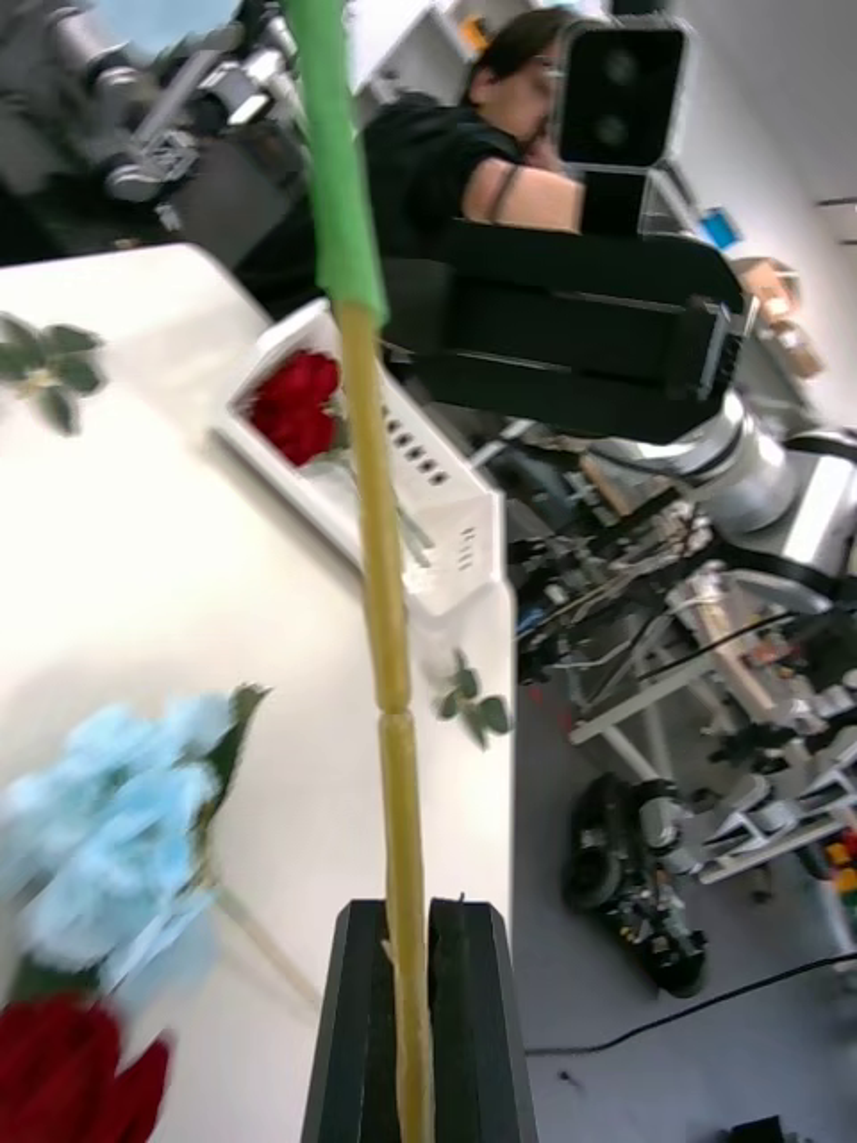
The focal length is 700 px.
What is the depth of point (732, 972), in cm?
276.4
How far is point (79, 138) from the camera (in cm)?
199.9
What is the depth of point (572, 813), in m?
2.58
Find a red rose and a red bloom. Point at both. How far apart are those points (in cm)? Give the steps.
Red rose: at (58, 1068), depth: about 26.3 cm
Red bloom: at (293, 411), depth: about 74.9 cm
Gap across the image: about 36.0 cm
Depth gap = 74.9 - 26.3 = 48.6 cm
Straight-line distance = sqrt(gap across the image^2 + depth gap^2) = sqrt(36.0^2 + 48.6^2) = 60.5 cm
